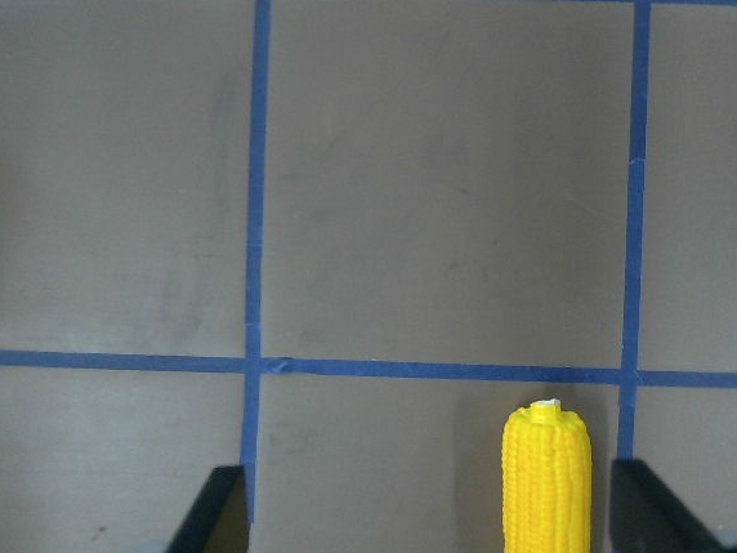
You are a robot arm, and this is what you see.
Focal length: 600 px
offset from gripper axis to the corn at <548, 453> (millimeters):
79 right; 66 down
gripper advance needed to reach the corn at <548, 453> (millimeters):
165
